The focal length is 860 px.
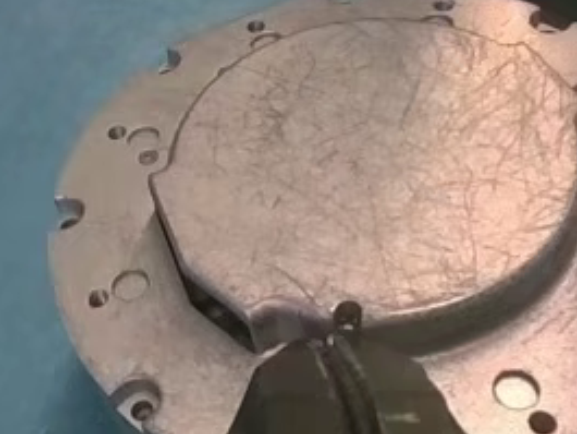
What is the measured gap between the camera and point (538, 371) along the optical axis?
0.359ft

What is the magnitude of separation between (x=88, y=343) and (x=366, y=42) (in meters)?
0.067

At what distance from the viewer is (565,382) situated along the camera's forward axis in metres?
0.108

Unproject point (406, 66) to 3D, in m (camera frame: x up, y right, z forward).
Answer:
(0.023, 0.018, 0.139)

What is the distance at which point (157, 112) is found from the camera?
0.476 feet

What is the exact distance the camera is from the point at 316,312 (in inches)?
4.31

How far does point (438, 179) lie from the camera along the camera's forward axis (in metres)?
0.123

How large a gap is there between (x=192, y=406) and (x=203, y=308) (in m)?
0.015

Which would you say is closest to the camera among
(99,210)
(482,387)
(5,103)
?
(482,387)

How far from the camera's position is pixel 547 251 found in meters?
0.115

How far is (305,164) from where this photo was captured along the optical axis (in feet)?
0.416

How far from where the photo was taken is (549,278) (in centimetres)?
11.7

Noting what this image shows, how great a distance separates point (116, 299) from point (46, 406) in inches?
1.40

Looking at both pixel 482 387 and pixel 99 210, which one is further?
pixel 99 210

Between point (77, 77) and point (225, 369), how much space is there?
0.120 metres

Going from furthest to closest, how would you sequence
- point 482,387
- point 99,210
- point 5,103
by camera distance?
point 5,103, point 99,210, point 482,387

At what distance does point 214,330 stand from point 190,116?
3.8 centimetres

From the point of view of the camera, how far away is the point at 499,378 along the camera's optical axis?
0.360 feet

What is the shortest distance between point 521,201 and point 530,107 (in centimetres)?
1.9

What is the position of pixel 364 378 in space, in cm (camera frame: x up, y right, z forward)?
(-1.7, 0.8, 9.0)

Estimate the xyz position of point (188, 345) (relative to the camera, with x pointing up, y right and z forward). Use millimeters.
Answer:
(-18, -14, 116)
